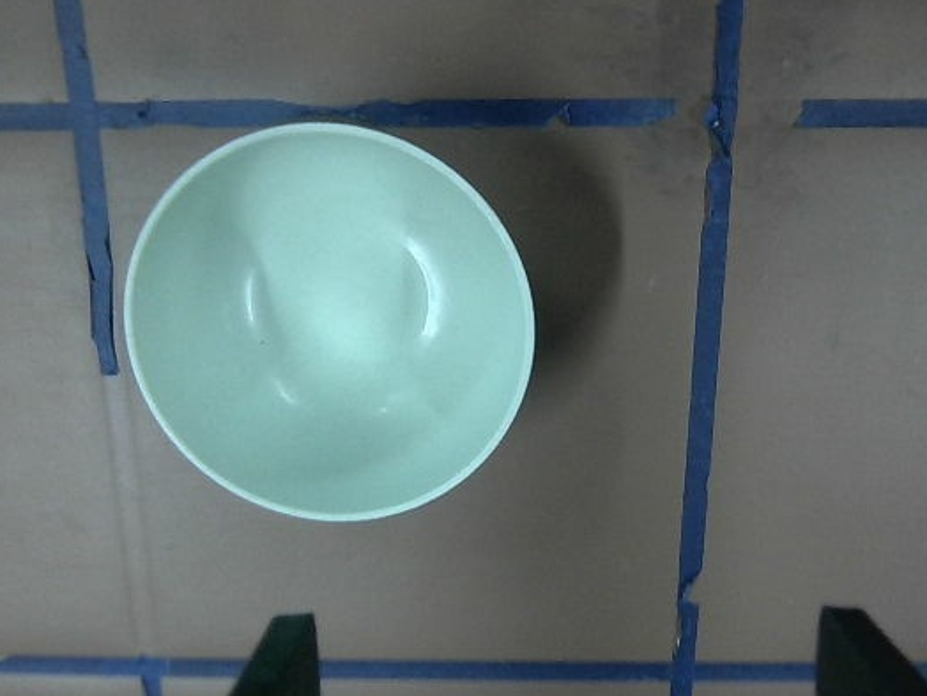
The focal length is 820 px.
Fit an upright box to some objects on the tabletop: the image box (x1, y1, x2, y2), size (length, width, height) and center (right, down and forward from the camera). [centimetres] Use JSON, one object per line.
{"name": "light green bowl", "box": [124, 124, 534, 521], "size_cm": [13.1, 12.8, 5.1], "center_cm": [-4.3, -1.1, 29.8]}

